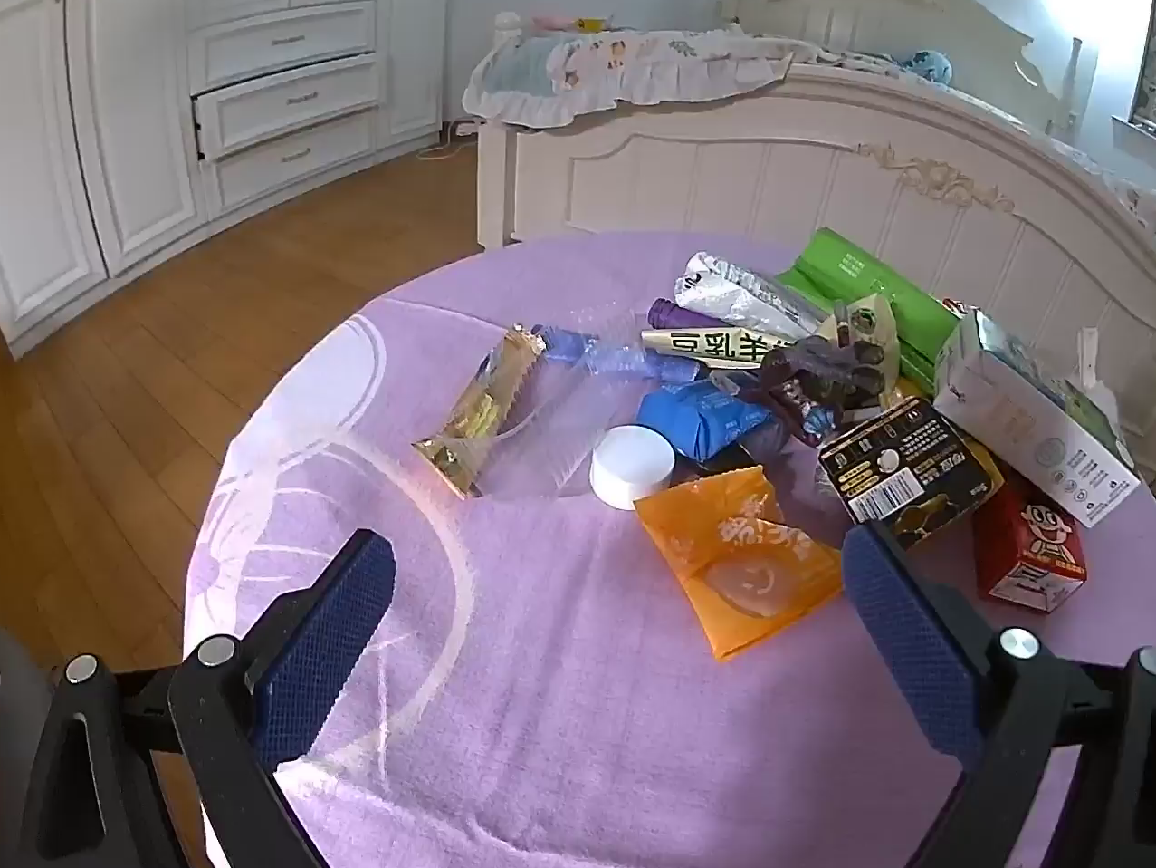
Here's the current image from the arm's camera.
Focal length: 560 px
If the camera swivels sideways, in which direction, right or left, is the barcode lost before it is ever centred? Left
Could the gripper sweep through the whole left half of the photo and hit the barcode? No
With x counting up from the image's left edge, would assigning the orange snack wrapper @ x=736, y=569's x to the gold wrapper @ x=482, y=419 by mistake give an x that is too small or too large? Too large
